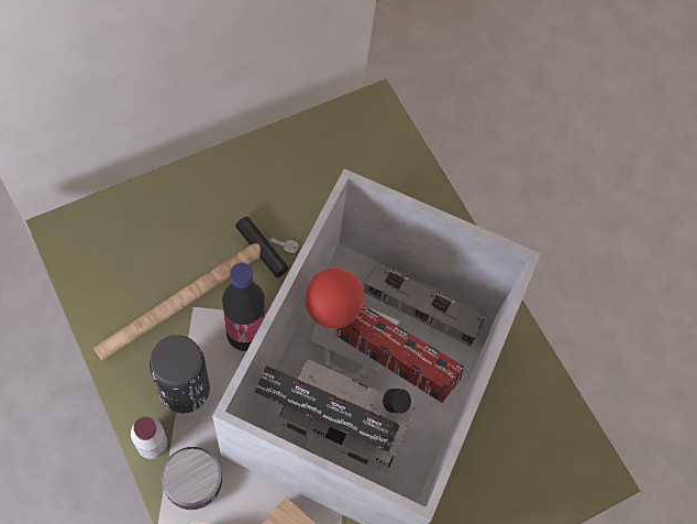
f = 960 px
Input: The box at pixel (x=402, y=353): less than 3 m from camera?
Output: Yes
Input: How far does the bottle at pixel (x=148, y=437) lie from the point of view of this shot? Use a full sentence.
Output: Measured from the camera, the bottle at pixel (x=148, y=437) is 1.32 m away.
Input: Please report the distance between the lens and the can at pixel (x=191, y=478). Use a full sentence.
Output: The estimated depth of the can at pixel (x=191, y=478) from the camera is 1.35 m.
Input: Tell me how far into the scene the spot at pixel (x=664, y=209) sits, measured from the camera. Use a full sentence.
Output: From the look of it, the spot at pixel (x=664, y=209) is 2.49 m from the camera.
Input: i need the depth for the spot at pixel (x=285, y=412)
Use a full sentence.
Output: Measured from the camera, the spot at pixel (x=285, y=412) is 1.31 m away.
